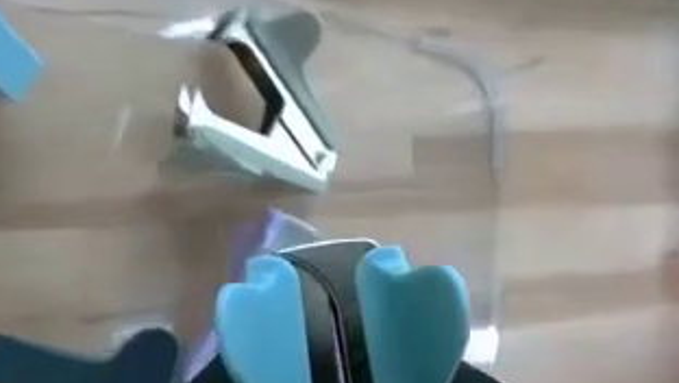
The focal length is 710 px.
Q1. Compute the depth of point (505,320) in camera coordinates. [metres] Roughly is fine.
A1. 0.27 metres

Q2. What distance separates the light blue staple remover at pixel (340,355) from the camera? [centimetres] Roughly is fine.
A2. 9 centimetres

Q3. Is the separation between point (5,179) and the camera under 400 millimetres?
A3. yes

